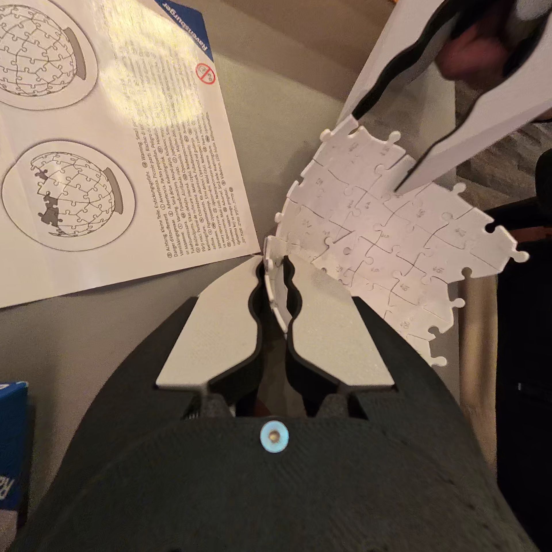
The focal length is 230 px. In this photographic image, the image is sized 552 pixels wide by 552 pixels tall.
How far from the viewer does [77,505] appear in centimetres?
4.0

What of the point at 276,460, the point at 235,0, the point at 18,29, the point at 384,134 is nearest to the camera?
the point at 276,460

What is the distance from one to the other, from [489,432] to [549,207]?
0.234 metres

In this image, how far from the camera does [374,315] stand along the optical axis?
0.279 feet

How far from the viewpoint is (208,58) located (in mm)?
141

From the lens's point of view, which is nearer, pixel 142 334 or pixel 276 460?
pixel 276 460

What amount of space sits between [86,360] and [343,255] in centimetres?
15.9

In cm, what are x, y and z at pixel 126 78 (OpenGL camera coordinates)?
(-7.8, 10.3, -12.1)

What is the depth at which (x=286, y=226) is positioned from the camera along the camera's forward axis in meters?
0.137

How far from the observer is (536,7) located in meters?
0.106

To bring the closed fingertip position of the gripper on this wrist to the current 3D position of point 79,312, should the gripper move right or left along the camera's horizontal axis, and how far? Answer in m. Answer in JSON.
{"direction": "left", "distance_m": 0.093}

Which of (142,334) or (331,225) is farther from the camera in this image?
(331,225)

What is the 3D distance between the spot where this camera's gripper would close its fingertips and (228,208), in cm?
4.3

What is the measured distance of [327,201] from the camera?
0.146 metres

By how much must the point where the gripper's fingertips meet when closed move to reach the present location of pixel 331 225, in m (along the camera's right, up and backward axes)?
(0.037, 0.023, -0.013)

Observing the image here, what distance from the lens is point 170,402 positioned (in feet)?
0.193

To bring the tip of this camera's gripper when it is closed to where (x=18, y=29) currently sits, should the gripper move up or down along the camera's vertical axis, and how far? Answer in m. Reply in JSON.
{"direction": "up", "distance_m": 0.100}

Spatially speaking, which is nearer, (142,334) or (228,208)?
(142,334)

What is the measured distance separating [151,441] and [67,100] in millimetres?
151

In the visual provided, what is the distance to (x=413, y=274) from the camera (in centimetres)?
15.6

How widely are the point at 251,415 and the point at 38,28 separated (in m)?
0.223

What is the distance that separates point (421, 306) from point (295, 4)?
235 millimetres

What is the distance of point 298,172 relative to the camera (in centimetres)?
16.6

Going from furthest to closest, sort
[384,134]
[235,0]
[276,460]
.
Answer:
[384,134] → [235,0] → [276,460]

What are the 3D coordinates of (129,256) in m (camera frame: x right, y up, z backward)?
(-0.075, 0.010, -0.119)

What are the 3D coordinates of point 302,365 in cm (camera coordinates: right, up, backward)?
(0.8, -2.6, -6.8)

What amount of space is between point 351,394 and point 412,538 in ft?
0.087
